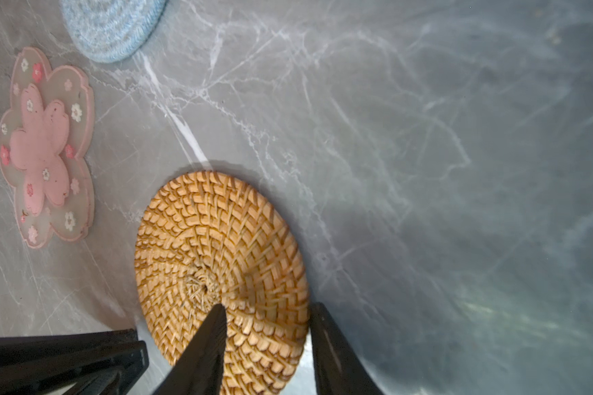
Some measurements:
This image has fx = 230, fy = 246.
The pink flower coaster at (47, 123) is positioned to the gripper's left.
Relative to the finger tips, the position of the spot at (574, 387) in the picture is lower.
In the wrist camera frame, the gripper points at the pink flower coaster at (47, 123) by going up.
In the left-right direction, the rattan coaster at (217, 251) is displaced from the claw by 26 millimetres to the left.
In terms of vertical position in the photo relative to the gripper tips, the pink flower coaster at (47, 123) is further up.
